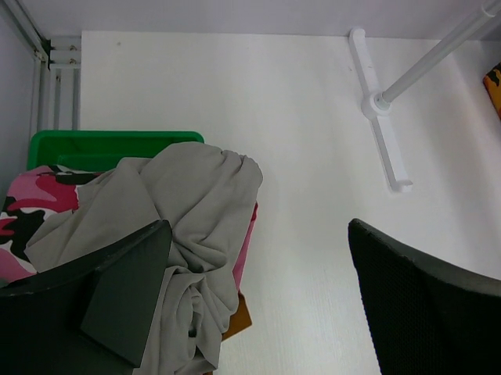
| the green plastic bin at column 82, row 150 L/R | Left. |
| sideways offset of the grey cloth at column 199, row 187 from fingertips | Left: 6 cm. |
| end effector to the grey cloth at column 199, row 187 axial | 13 cm. |
